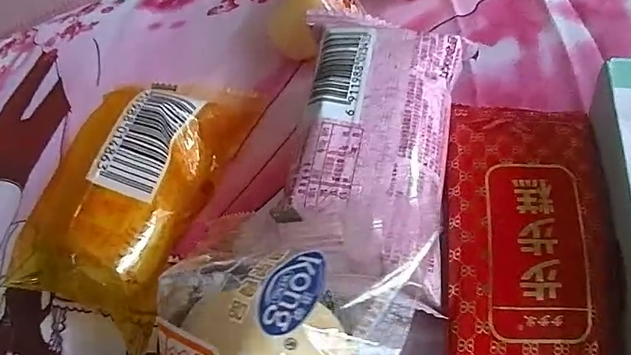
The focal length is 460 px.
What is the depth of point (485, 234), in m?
0.13
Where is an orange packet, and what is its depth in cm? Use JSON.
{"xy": [138, 196], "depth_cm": 14.9}
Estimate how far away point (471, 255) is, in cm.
12.5
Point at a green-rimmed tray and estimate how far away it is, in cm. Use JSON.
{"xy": [617, 166], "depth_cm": 10.5}
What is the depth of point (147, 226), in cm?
15.0
